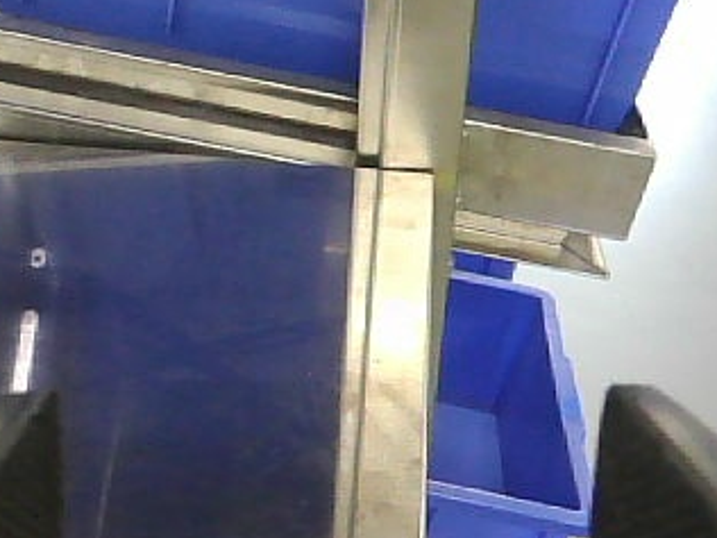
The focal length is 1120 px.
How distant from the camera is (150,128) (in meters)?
0.717

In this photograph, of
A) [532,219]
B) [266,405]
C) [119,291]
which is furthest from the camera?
[532,219]

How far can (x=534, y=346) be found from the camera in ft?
4.530

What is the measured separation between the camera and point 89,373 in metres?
0.528

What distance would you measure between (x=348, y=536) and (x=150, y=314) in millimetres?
171

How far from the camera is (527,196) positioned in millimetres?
771

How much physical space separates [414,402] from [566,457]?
2.423 ft

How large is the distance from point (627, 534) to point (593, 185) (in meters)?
0.670

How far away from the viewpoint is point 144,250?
0.615 m

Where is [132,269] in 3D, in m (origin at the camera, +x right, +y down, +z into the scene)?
(-0.121, 0.000, 0.600)

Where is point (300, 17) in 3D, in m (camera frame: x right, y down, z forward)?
(-0.039, -0.170, 0.750)

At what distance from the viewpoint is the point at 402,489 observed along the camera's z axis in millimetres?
479

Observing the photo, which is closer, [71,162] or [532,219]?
[71,162]

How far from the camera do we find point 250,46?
2.511 ft

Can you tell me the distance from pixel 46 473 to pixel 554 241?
0.735 m

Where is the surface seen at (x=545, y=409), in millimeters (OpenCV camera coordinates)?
(214, 160, 1313)

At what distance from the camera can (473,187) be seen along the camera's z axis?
0.767m

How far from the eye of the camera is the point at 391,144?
2.281ft

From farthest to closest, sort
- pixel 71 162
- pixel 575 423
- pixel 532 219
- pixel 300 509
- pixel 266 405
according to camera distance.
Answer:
pixel 575 423 → pixel 532 219 → pixel 71 162 → pixel 266 405 → pixel 300 509

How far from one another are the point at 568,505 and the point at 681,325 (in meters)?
0.921

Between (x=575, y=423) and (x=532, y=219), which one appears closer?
(x=532, y=219)

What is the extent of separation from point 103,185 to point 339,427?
0.821 ft

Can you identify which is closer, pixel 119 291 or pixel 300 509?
pixel 300 509
